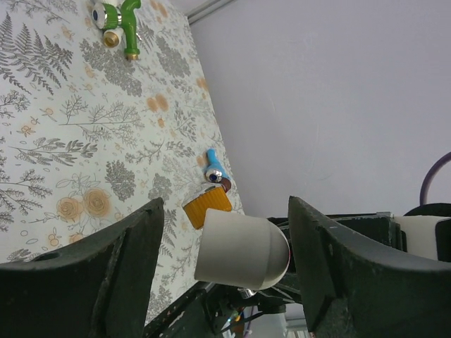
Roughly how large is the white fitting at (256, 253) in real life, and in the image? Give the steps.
Physical size ≈ 4.3 cm
Edge pixels: (200, 243), (289, 260)
Size in pixels = √((289 − 200)² + (260 − 243)²) = 91 px
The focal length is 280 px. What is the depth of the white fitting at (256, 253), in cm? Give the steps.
Depth = focal length × physical size / size in pixels = 280 × 4.3 / 91 = 13.2 cm
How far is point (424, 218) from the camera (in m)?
0.189
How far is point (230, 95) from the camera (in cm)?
86.9
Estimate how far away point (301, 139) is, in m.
0.800
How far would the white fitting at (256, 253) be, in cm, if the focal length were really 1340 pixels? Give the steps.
Depth = focal length × physical size / size in pixels = 1340 × 4.3 / 91 = 63.3 cm
